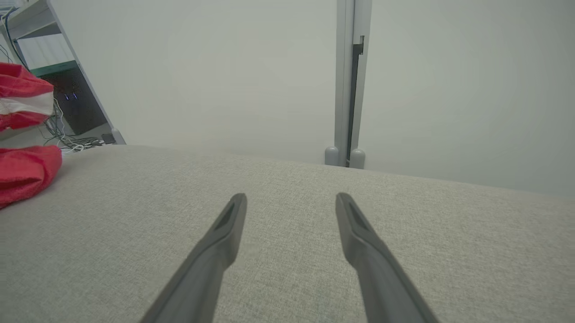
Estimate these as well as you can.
[INFO] depth of the spot at [479, 141]: 48 cm
[INFO] the spot at [150, 97] distance from lens: 79 cm
[INFO] less depth (the spot at [325, 77] vs the spot at [372, 198]): the spot at [372, 198]
[INFO] depth to the spot at [315, 87]: 56 cm
[INFO] estimated depth of the spot at [357, 72]: 50 cm
[INFO] the spot at [261, 105] distance to camera: 64 cm
